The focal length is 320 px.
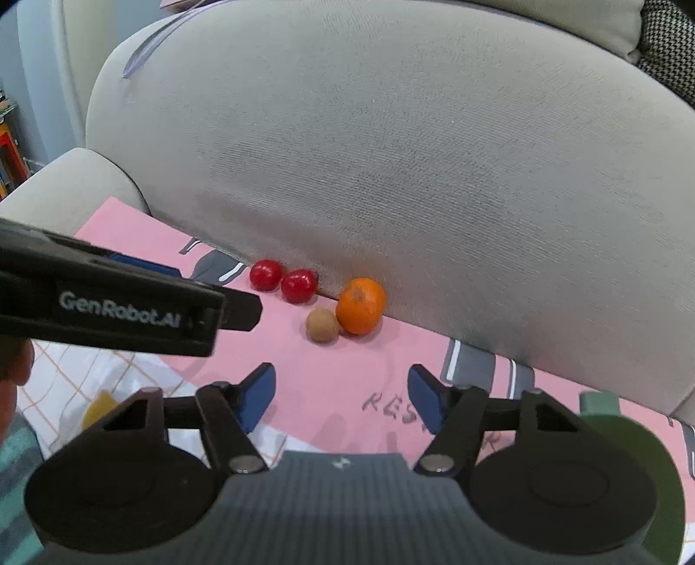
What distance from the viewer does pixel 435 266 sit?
249 millimetres

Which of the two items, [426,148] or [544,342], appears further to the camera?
[544,342]

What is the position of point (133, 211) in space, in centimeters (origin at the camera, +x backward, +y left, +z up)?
(-34.8, 27.3, 10.8)

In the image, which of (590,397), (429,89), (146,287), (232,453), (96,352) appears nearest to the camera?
(232,453)

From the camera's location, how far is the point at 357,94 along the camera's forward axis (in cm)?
21.7

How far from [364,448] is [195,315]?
15.6 centimetres

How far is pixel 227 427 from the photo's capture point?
0.07 metres

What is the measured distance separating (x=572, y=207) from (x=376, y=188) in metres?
0.15

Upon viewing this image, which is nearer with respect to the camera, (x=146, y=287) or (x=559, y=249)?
(x=146, y=287)

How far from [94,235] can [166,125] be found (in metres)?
0.16

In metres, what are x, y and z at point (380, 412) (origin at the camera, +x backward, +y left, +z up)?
(-0.221, -0.025, -0.083)

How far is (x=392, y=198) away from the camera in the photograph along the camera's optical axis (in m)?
0.24

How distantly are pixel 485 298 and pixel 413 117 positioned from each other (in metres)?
0.15

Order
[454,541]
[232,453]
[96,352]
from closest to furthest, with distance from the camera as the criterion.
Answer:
[454,541] < [232,453] < [96,352]

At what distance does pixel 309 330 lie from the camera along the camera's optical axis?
25.6 centimetres

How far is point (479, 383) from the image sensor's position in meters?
0.23

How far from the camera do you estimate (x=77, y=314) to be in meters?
0.06

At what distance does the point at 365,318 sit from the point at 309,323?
0.04 meters

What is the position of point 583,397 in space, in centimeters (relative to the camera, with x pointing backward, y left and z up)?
(-14.7, -13.9, -6.0)

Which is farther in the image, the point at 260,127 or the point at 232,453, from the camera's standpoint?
the point at 260,127

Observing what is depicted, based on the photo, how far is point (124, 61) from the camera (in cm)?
29.4

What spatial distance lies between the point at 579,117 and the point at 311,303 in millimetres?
276

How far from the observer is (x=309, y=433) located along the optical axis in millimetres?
211
